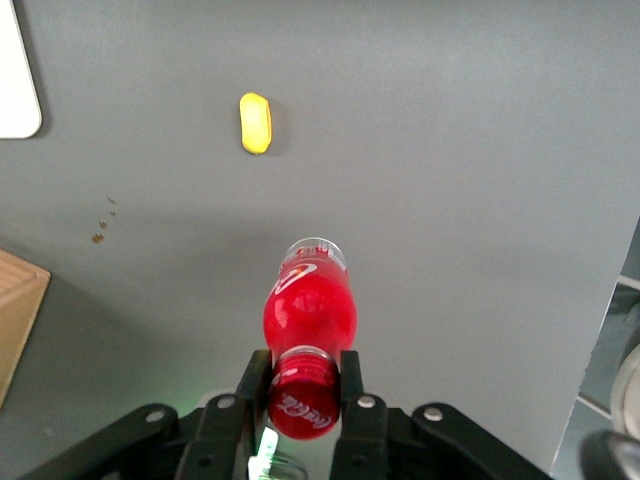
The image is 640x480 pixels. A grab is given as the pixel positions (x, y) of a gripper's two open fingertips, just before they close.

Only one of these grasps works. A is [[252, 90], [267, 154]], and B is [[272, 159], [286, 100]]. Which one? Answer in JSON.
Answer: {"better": "A", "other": "slips"}

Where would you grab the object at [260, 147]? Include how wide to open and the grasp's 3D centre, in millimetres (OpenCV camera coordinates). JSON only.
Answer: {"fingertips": [[238, 123], [278, 124]], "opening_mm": 58, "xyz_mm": [-96, -169, 556]}

